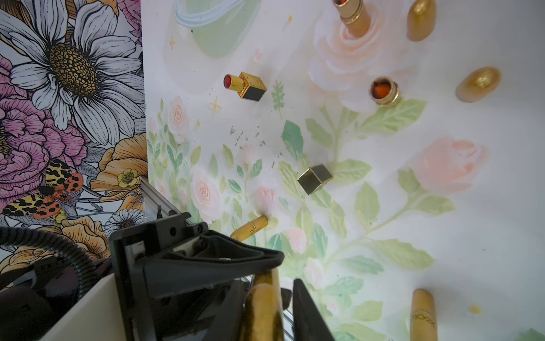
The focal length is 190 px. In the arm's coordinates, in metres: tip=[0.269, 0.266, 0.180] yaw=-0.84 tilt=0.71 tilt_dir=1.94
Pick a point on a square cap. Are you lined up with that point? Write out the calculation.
Square cap: pixel (315, 178)
Going straight down, the gripper lands at: (268, 287)
Error right in the picture ≈ -0.040 m (measured parallel to the ground, though from here the point appears right of the landing spot)
Error up in the picture ≈ 0.021 m
Picture right, in the arm's axes = (cos(yaw), sin(yaw)) = (cos(-0.84), sin(-0.84)) = (0.667, -0.745)
Picture up, in the arm's axes = (-sin(yaw), cos(yaw)) = (0.745, 0.667)
Move = error right × picture right + error up × picture up = -0.040 × (0.667, -0.745) + 0.021 × (0.745, 0.667) = (-0.011, 0.044) m
Goal = tip + move = (0.269, 0.266) + (-0.011, 0.044) = (0.258, 0.310) m
Distance to move = √((-0.011)² + 0.044²) = 0.045 m
Lined up (within 0.02 m)? 0.045 ≥ 0.02, so no
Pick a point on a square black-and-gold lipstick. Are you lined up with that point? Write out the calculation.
Square black-and-gold lipstick: pixel (244, 86)
Going straight down, the gripper lands at: (268, 287)
Error right in the picture ≈ -0.148 m
Error up in the picture ≈ 0.125 m
Picture right, in the arm's axes = (cos(yaw), sin(yaw)) = (cos(-0.84), sin(-0.84)) = (0.667, -0.745)
Picture up, in the arm's axes = (-sin(yaw), cos(yaw)) = (0.745, 0.667)
Move = error right × picture right + error up × picture up = -0.148 × (0.667, -0.745) + 0.125 × (0.745, 0.667) = (-0.006, 0.194) m
Goal = tip + move = (0.269, 0.266) + (-0.006, 0.194) = (0.263, 0.460) m
Distance to move = √((-0.006)² + 0.194²) = 0.194 m
Lined up (within 0.02 m)? 0.194 ≥ 0.02, so no
